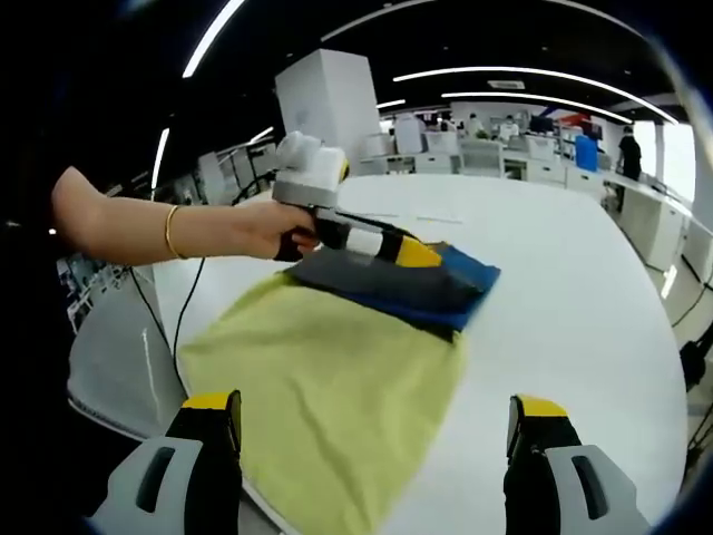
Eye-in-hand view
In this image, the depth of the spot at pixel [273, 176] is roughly 213 millimeters.
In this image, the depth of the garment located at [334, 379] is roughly 218 millimeters.
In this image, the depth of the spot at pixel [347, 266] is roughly 387 millimeters.
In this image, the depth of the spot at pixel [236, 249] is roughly 203 millimeters.
